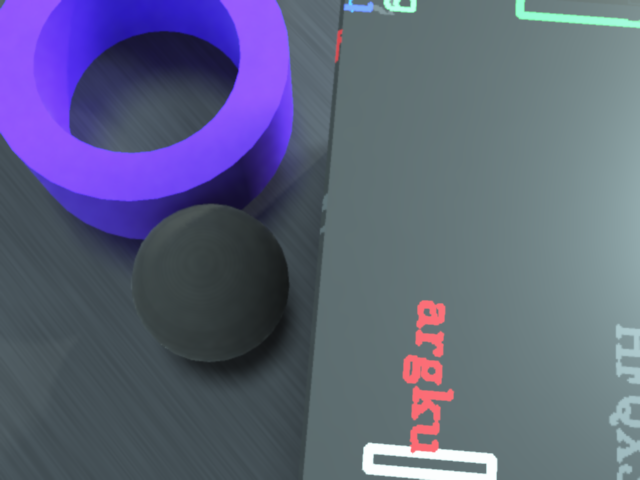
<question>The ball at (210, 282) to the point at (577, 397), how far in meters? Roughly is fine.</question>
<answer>~0.17 m</answer>
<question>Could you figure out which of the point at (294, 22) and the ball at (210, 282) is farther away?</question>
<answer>the point at (294, 22)</answer>
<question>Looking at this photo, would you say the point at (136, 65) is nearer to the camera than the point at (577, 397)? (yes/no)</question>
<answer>no</answer>
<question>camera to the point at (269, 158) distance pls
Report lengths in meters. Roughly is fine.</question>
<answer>~0.35 m</answer>
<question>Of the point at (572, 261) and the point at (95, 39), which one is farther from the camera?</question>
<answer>the point at (95, 39)</answer>
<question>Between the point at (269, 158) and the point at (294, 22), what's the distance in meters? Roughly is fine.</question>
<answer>~0.07 m</answer>
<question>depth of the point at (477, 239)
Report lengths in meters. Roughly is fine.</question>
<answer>~0.15 m</answer>
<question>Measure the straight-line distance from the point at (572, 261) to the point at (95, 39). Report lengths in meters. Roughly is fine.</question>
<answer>~0.28 m</answer>
